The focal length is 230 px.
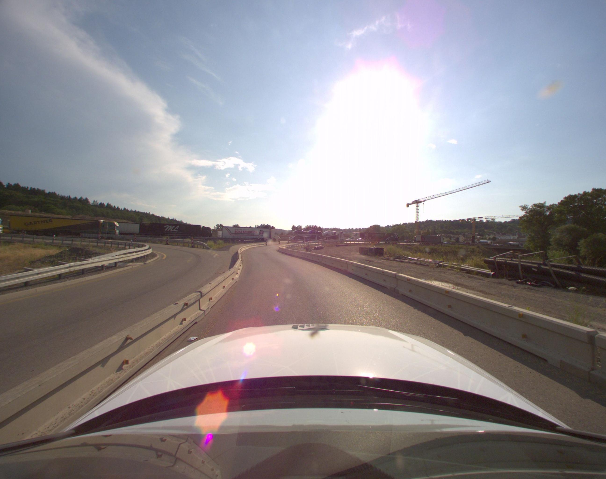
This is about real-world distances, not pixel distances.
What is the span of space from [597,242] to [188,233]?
13113cm

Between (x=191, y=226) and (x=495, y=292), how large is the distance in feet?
209

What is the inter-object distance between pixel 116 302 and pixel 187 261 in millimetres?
11488

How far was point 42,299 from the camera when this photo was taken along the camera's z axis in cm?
610

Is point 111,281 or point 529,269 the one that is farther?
point 529,269

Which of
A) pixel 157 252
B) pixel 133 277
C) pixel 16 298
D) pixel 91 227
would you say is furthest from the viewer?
pixel 91 227

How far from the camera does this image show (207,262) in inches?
627

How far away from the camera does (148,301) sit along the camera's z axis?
577cm

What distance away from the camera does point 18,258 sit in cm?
1735

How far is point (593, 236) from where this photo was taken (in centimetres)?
7870

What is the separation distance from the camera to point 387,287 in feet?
22.0

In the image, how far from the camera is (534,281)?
35.3 feet

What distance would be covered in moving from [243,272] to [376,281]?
6174mm

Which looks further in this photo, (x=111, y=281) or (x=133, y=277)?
(x=133, y=277)

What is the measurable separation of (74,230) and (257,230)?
4020 cm

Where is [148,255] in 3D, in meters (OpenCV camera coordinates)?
(-14.45, 1.60, 20.58)

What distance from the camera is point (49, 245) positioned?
33.0 metres

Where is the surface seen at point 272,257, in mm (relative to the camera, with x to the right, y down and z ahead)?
(-2857, 1595, 18522)

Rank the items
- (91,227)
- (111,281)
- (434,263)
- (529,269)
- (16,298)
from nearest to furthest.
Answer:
(16,298) → (111,281) → (529,269) → (434,263) → (91,227)

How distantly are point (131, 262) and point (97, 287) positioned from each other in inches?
347

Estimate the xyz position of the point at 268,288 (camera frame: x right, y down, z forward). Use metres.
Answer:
(-1.20, 1.55, 7.07)

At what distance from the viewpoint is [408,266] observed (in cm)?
1657

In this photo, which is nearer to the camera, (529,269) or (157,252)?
(529,269)
